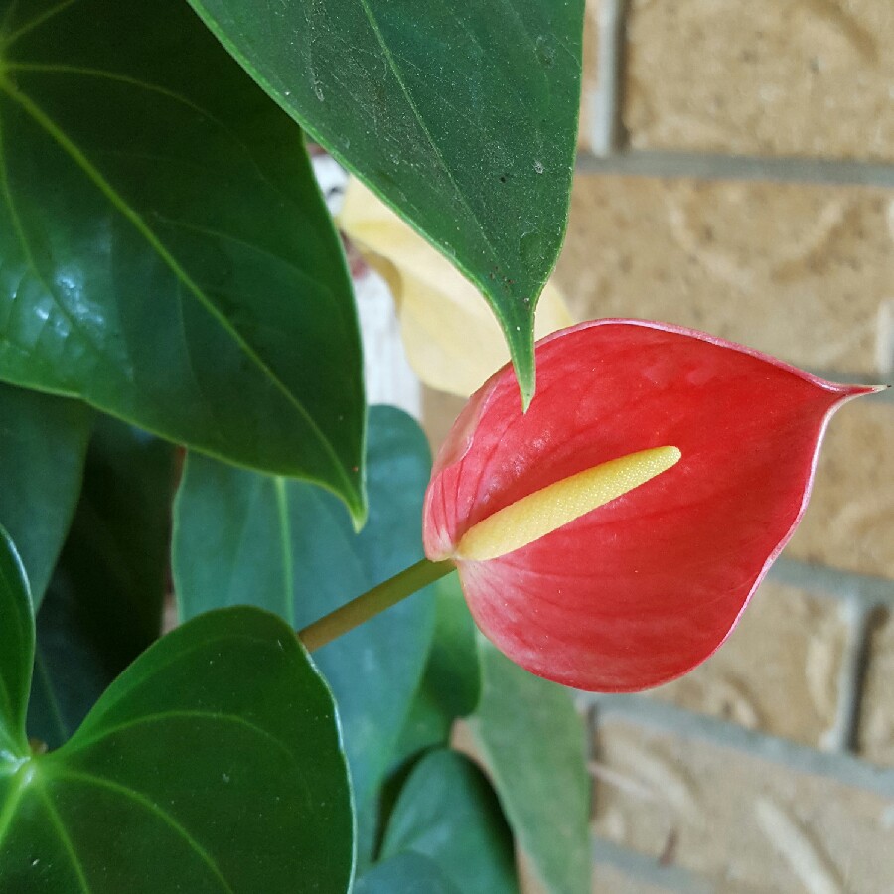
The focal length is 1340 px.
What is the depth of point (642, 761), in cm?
54.1
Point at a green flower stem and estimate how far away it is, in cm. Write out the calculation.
Pixel: (372, 603)
Edge pixels: (302, 641), (449, 561)
Apparent span = √((449 − 302)² + (641 − 561)²) = 167 px
Actual span ≈ 3.4 cm
Distance from the camera = focal length × actual span ÷ apparent span = 1340 × 3.4 ÷ 167 = 27.3 cm
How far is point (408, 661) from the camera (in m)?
0.359
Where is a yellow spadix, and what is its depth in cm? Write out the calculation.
Pixel: (561, 503)
Edge pixels: (456, 554), (676, 449)
Apparent span = √((676 − 456)² + (554 − 449)²) = 244 px
Actual span ≈ 4.8 cm
Distance from the camera = focal length × actual span ÷ apparent span = 1340 × 4.8 ÷ 244 = 26.4 cm
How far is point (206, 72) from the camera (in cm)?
26.5
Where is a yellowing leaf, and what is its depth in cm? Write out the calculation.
Pixel: (436, 299)
Edge pixels: (345, 196), (502, 365)
Apparent span = √((502 − 345)² + (365 − 196)²) = 231 px
Actual span ≈ 6.2 cm
Distance from the camera = focal length × actual span ÷ apparent span = 1340 × 6.2 ÷ 231 = 36.0 cm
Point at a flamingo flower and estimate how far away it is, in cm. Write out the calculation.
Pixel: (627, 499)
Edge pixels: (472, 610), (802, 372)
Apparent span = √((802 − 472)² + (610 − 372)²) = 407 px
Actual span ≈ 7.9 cm
Distance from the camera = focal length × actual span ÷ apparent span = 1340 × 7.9 ÷ 407 = 26.0 cm
